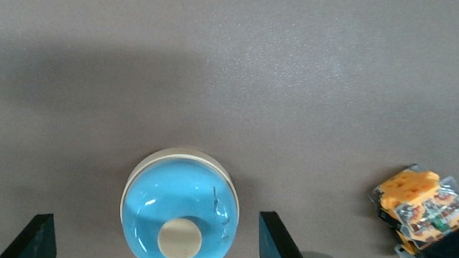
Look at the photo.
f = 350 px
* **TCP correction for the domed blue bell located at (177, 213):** 1.0 cm right and 0.5 cm up
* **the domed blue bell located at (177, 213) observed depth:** 15.8 cm
